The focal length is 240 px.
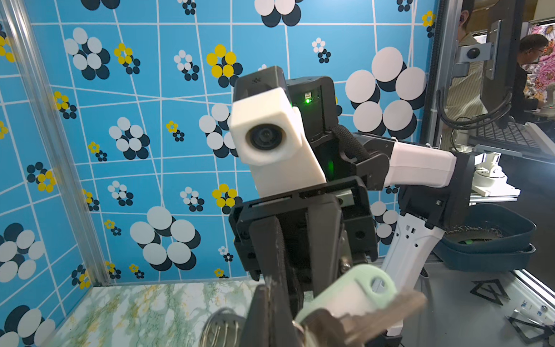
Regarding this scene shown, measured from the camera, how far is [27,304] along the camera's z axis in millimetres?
569

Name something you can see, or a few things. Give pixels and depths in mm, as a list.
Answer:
- cell stand dark blue bins [488, 242]: 703 mm

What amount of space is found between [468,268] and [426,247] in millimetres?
471

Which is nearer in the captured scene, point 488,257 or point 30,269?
point 30,269

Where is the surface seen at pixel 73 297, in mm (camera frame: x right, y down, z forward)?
(-593, 336, 689)

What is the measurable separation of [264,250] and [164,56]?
598 millimetres

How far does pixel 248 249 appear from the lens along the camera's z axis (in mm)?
175

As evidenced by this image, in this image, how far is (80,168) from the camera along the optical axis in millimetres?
662

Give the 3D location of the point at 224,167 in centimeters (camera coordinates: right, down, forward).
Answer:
(-15.3, -1.9, 68.9)

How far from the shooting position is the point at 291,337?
0.229ft

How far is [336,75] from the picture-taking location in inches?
24.04

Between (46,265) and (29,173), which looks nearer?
(29,173)

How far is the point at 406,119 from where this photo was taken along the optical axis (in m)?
0.66

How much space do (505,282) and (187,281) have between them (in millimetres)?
921

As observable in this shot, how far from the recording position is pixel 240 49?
57.3 cm

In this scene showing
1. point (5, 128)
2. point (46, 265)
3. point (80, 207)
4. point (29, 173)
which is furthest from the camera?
point (80, 207)

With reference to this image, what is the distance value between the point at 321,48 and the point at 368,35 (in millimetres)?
117

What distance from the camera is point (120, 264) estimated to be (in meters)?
0.79
